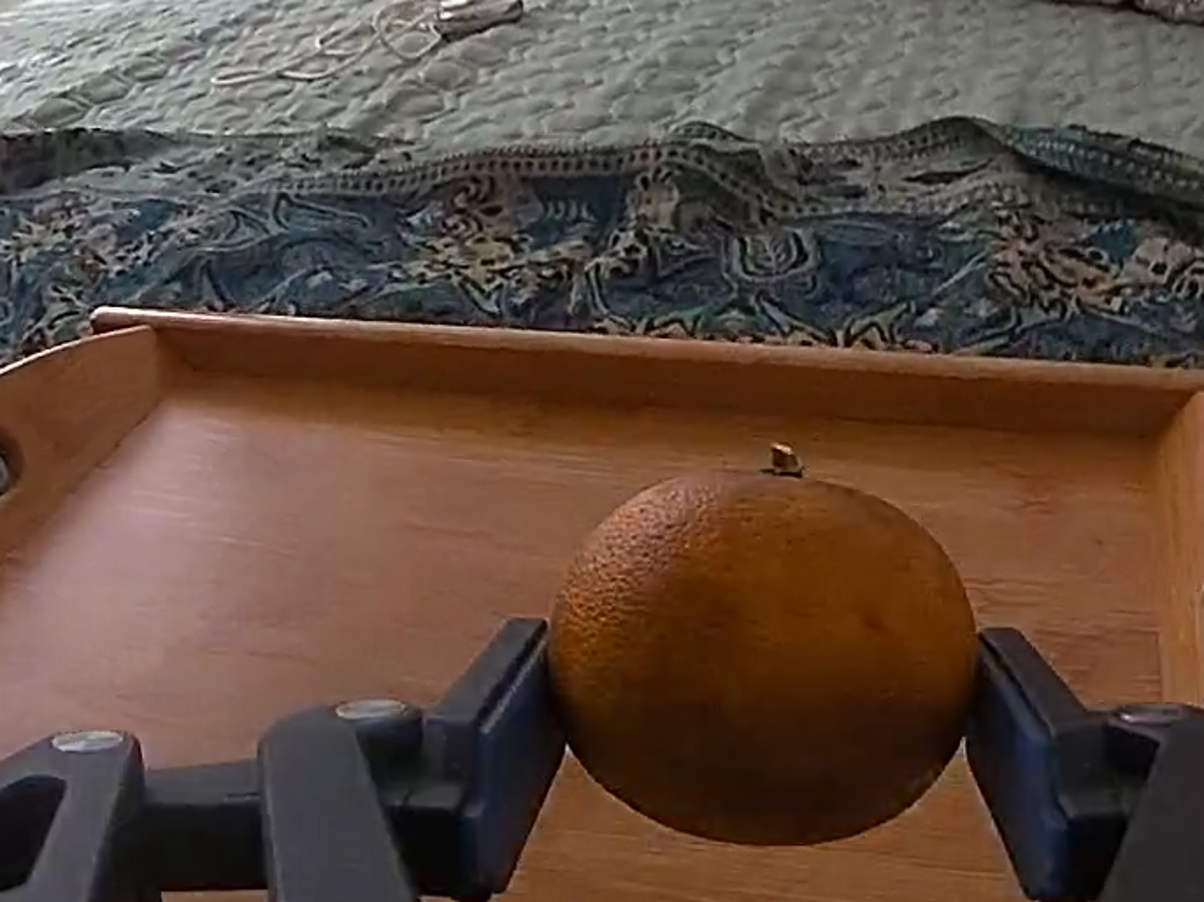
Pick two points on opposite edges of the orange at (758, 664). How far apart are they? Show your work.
Physical size ≈ 3.6 cm
Edge pixels: (675, 826), (850, 488)
Size in the image = sqrt((850 - 675)^2 + (826 - 488)^2) = 381 px
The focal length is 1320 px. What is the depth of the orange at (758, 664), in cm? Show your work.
Distance from the camera = focal length * physical size / size in the image = 1320 * 3.6 / 381 = 12.5 cm
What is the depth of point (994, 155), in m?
0.56
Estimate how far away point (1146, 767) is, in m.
0.09
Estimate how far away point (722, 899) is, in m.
0.22
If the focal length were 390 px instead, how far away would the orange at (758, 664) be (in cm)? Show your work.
Distance from the camera = focal length * physical size / size in the image = 390 * 3.6 / 381 = 3.7 cm
